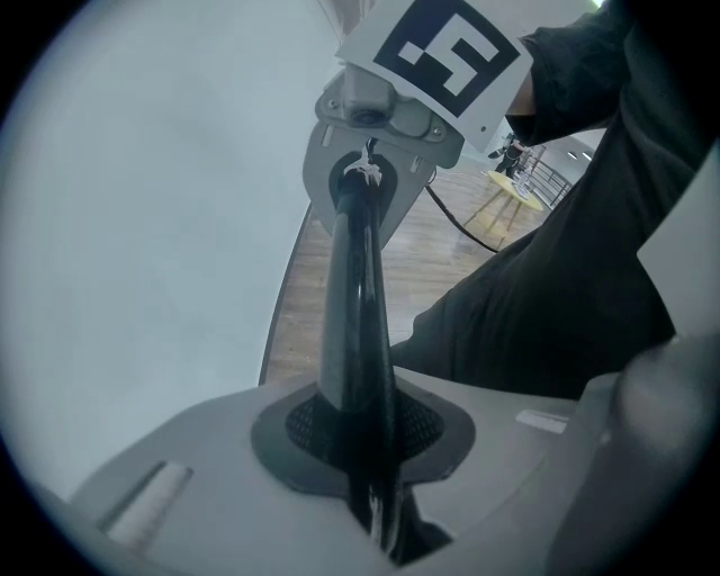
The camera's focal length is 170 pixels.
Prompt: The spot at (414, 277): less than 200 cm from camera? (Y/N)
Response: Y

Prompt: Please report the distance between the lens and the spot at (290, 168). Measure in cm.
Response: 102.7 cm

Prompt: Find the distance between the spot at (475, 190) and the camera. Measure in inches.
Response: 93.1 in

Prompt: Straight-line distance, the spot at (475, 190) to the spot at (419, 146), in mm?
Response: 3340 mm

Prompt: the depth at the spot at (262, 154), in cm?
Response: 66.1 cm

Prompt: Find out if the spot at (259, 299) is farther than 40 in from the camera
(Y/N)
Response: N

